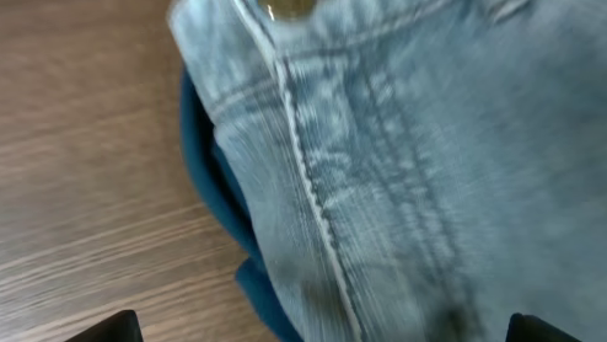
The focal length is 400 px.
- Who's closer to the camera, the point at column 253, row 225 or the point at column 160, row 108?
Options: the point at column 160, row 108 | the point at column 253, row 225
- the point at column 253, row 225
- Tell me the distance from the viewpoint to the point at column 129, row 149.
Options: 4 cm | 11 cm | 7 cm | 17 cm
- 17 cm
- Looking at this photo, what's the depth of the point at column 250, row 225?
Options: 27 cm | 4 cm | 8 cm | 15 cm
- 15 cm
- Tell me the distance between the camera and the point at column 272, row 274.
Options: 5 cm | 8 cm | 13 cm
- 13 cm
